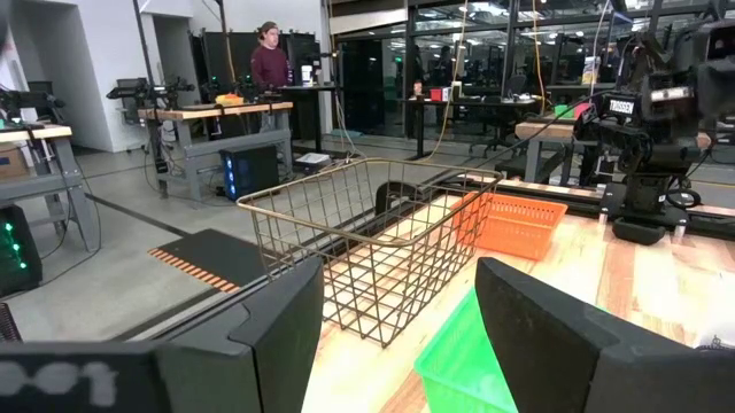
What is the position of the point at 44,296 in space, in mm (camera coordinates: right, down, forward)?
(-1690, 454, 1907)

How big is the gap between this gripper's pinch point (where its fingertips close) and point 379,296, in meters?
0.344

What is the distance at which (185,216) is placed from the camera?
9.810ft

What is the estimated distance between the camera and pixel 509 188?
31.64 inches

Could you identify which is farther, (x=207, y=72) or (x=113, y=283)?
(x=207, y=72)

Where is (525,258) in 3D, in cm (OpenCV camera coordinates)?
(22.1, 7.1, 52.8)

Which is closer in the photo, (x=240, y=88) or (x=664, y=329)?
(x=664, y=329)

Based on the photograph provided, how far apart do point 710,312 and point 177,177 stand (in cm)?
368.9

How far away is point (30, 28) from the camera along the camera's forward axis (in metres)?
4.417

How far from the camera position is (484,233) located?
0.557m

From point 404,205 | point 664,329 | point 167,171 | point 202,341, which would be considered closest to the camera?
point 202,341

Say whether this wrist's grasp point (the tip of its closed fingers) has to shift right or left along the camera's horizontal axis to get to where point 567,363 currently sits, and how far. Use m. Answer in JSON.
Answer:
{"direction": "right", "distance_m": 0.025}

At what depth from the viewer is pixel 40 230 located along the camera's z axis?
277.3cm

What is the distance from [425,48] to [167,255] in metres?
3.412

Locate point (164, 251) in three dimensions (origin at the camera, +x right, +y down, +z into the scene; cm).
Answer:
(-132.2, 27.5, 238.1)

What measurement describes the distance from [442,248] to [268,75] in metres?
3.492

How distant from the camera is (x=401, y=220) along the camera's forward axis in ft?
2.191

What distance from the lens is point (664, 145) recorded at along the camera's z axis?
56.4 cm

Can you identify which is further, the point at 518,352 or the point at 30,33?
the point at 30,33

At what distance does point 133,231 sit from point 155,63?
2819 millimetres

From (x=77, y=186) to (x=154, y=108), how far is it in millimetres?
1162

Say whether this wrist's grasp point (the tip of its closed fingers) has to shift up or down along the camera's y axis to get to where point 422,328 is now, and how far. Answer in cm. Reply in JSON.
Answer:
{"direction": "down", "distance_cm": 10.5}

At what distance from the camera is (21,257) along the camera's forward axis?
1945 mm

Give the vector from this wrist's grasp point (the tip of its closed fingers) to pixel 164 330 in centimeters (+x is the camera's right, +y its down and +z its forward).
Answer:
(-20.7, 9.8, 24.5)

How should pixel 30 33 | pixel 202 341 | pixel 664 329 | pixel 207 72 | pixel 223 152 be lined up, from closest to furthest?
pixel 202 341 < pixel 664 329 < pixel 223 152 < pixel 207 72 < pixel 30 33

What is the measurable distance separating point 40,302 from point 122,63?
361.7cm

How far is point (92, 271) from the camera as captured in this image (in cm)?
215.0
